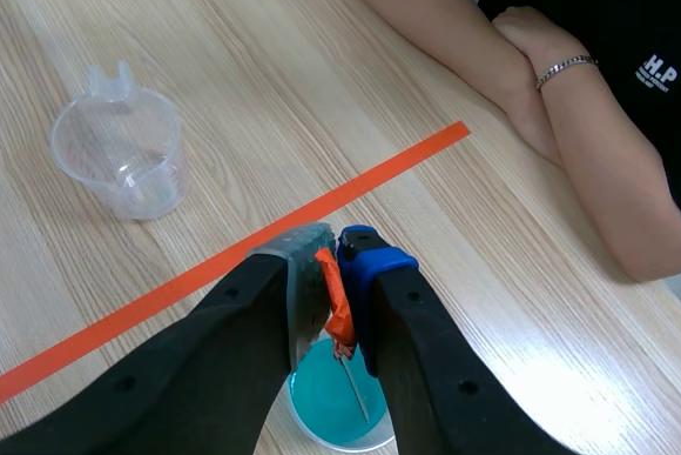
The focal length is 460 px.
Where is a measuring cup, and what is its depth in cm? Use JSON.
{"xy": [116, 136], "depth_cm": 40.8}
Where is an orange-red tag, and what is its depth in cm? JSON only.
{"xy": [341, 310], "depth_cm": 10.5}
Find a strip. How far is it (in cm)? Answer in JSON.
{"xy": [14, 381], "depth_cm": 35.6}
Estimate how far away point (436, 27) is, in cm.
50.1
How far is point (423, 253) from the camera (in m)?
0.450
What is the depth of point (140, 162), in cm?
43.9
